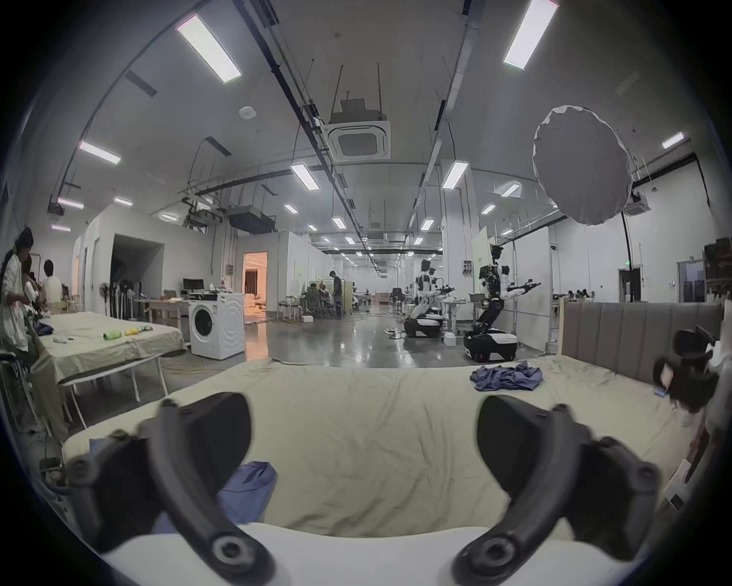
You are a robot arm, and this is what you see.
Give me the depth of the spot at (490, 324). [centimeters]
254.7 cm.
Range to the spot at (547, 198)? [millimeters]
6179 mm.
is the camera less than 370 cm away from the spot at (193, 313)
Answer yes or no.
Yes.
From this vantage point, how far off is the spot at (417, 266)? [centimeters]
818.6 cm.
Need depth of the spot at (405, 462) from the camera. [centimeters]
38.8 cm.
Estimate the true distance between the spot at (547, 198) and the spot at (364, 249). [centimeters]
803.3 cm.
